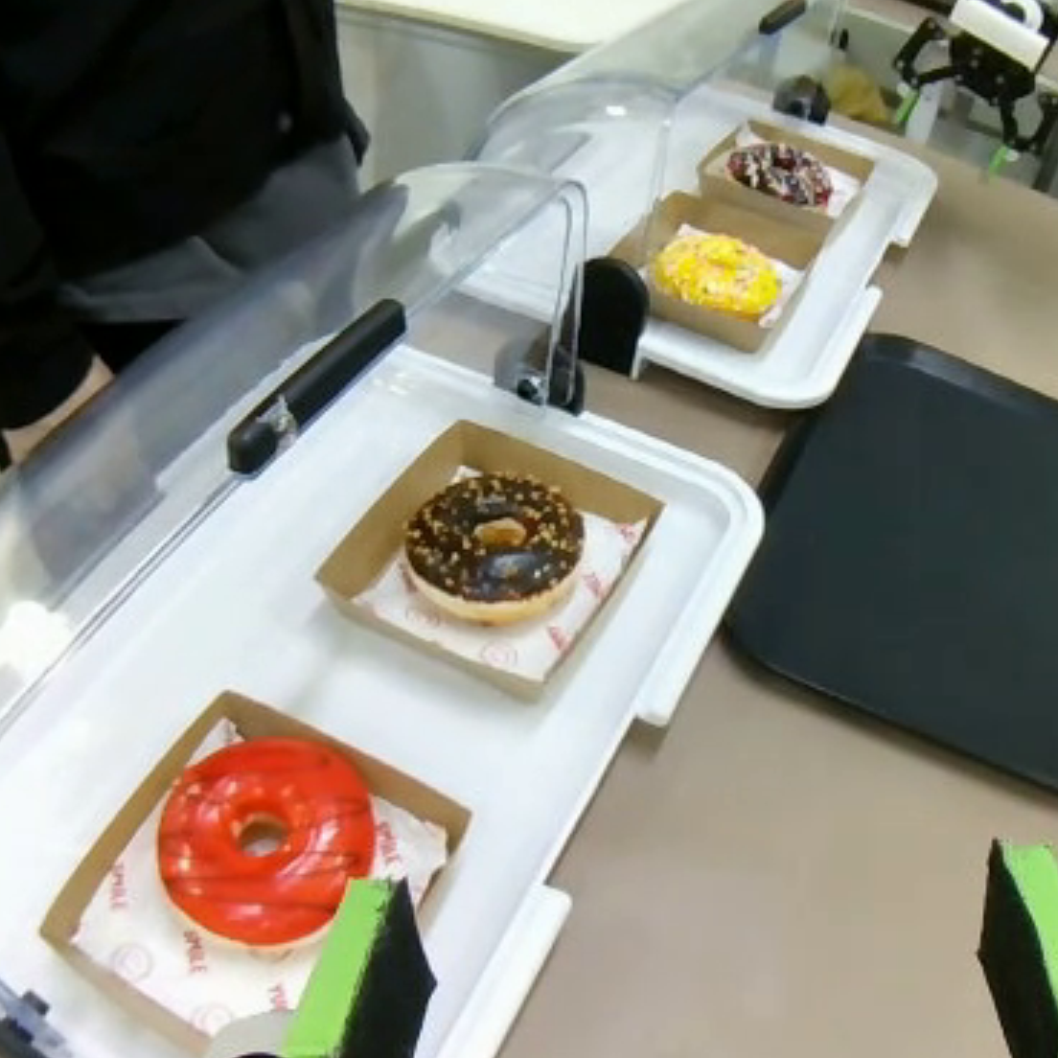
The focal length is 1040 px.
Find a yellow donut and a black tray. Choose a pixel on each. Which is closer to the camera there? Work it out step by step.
Yellow donut: at (711, 271), depth ≈ 72.6 cm
Black tray: at (953, 579), depth ≈ 61.0 cm
Comparison: 61.0 < 72.6
Closer to the camera: black tray
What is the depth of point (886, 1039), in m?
0.419
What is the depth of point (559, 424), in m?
0.612
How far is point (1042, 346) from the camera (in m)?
0.805
